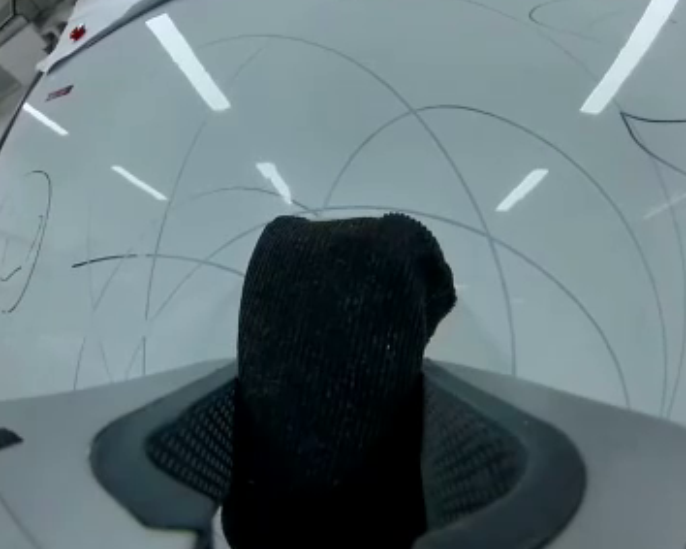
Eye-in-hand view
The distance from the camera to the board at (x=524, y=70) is 12.6 cm.
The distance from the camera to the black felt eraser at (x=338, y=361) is 9.2 cm.
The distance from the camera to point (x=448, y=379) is 9.8 cm.
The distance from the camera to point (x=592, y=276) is 10.6 cm.
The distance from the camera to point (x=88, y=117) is 18.0 cm.
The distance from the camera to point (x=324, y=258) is 9.7 cm.
